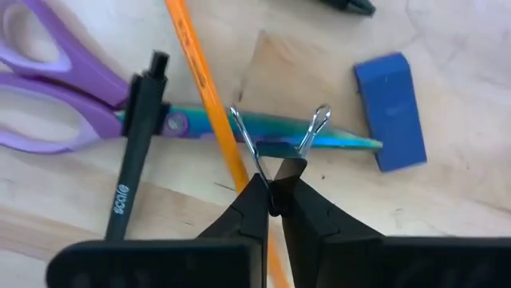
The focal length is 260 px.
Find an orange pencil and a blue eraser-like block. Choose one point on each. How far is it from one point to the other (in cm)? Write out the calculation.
Orange pencil: at (181, 22), depth ≈ 10.5 cm
Blue eraser-like block: at (384, 73), depth ≈ 10.6 cm
Gap across the image ≈ 8.5 cm
Depth gap = 10.6 - 10.5 = 0.1 cm
Total distance = √(gap across the image² + depth gap²) = √(8.5² + 0.1²) = 8.5 cm
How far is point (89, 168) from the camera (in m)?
0.140
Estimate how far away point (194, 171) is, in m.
0.134
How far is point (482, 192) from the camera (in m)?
0.121
